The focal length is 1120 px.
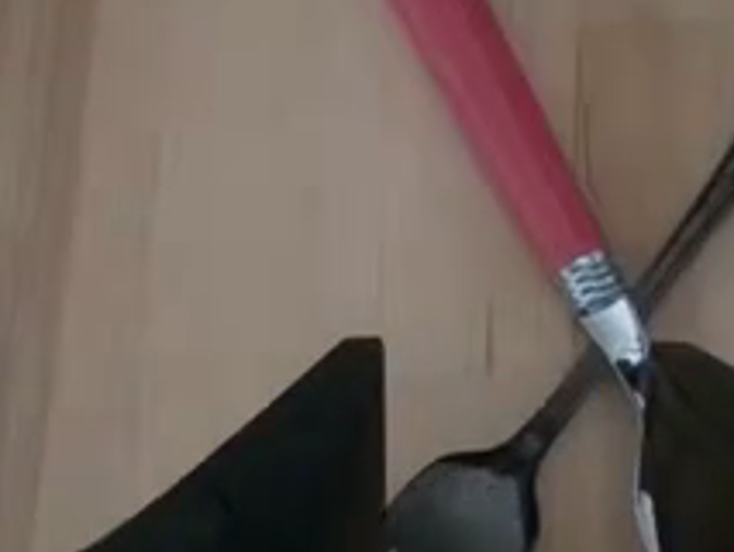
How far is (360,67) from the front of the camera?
0.794 ft

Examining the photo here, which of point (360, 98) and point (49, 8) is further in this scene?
point (49, 8)

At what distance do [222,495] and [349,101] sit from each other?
17.5 centimetres

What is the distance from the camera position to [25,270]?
248 mm

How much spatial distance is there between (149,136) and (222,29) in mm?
29

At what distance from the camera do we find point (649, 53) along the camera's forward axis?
0.746 feet

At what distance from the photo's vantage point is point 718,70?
0.222 metres

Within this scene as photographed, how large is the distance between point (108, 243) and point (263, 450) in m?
0.173

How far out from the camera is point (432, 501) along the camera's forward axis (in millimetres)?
202

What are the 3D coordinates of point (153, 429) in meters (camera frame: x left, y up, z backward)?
(0.043, -0.031, -0.232)

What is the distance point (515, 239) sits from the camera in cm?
22.4

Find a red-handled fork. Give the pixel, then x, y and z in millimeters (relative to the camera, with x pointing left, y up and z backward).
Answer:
(497, 129), at (-27, 30, -226)

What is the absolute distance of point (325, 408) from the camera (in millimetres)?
88

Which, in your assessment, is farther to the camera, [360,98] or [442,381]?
[360,98]

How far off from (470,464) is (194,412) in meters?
0.059

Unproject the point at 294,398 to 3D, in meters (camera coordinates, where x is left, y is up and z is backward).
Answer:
(0.006, -0.010, -0.092)

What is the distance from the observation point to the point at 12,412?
9.45 inches

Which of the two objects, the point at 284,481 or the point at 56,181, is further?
the point at 56,181

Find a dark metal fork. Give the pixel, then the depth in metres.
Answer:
(725, 181), 0.214 metres
